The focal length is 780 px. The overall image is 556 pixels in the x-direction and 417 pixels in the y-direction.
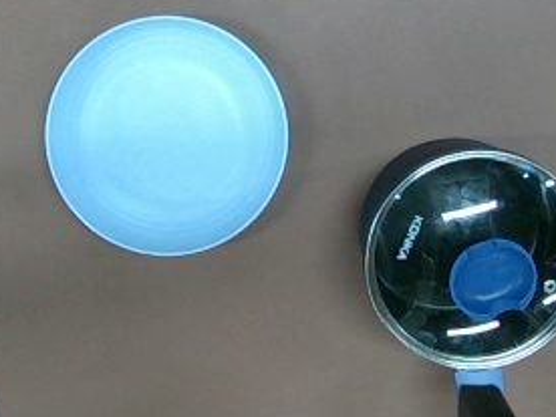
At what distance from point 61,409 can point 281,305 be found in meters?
0.216

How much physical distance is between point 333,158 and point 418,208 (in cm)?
12.1

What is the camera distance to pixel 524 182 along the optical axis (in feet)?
1.865

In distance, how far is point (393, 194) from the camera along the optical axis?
1.845 feet

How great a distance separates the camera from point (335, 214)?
67.5cm

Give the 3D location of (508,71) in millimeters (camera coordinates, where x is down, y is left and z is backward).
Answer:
(-115, -193, -643)

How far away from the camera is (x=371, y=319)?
69.5cm

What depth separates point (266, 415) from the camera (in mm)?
714

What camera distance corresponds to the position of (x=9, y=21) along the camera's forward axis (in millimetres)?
638

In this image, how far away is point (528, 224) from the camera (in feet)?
1.879

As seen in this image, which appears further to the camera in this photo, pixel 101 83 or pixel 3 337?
pixel 3 337

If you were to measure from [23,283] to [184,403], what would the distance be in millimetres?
177

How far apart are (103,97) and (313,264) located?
0.229 meters

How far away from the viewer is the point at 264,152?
656 millimetres

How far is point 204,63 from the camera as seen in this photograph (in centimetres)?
64.6

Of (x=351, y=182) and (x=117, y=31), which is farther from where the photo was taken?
(x=351, y=182)

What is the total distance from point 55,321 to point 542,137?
1.471 feet

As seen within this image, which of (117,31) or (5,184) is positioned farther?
(5,184)

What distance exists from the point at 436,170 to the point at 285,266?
182 millimetres

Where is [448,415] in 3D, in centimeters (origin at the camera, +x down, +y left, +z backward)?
(18.2, -15.1, -71.4)

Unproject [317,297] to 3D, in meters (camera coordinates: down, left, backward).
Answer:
(0.075, -0.034, -0.691)
